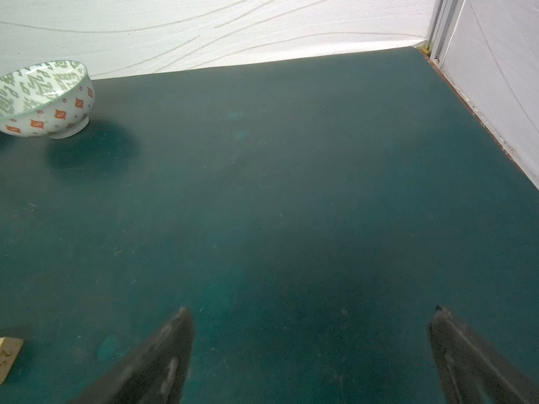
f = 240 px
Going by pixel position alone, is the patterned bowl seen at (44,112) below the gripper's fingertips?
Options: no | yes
no

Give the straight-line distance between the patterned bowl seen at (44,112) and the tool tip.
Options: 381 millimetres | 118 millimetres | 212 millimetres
381 millimetres

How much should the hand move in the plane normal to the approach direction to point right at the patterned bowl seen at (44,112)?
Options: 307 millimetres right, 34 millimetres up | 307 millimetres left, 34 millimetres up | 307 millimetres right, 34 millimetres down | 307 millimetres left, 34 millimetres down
307 millimetres left, 34 millimetres up

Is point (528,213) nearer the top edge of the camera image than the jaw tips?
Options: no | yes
yes

